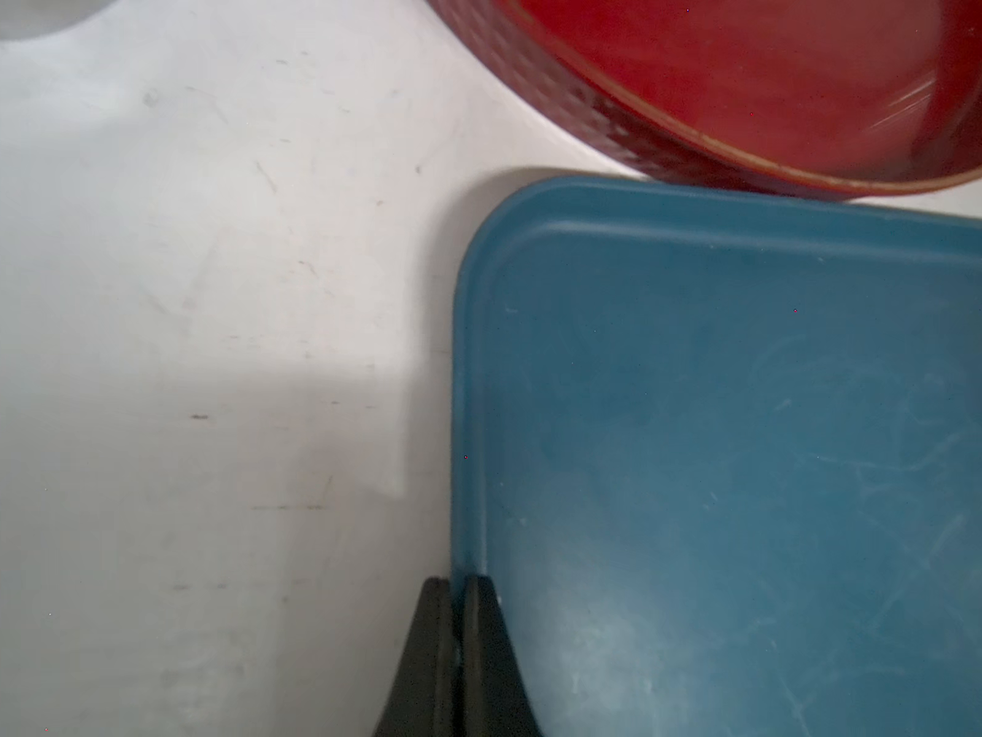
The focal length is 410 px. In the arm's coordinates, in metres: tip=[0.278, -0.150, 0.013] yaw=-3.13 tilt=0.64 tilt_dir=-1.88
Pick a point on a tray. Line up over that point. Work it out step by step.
Tray: at (777, 447)
Where the gripper would land: (461, 586)
Gap right in the picture ≈ 0.086 m
Gap up in the picture ≈ 0.030 m
Picture right, in the arm's axes = (cos(yaw), sin(yaw)) = (cos(-3.13), sin(-3.13)) = (-1.000, -0.012)
Picture up, in the arm's axes = (-sin(yaw), cos(yaw)) = (0.012, -1.000)
Move = gap right × picture right + gap up × picture up = 0.086 × (-1.000, -0.012) + 0.030 × (0.012, -1.000) = (-0.086, -0.031) m
Target = tip + move = (0.278, -0.150) + (-0.086, -0.031) = (0.192, -0.181) m
Length of the move = √((-0.086)² + (-0.031)²) = 0.091 m
Lined up to begin with (within 0.02 m)? 0.091 ≥ 0.02, so no
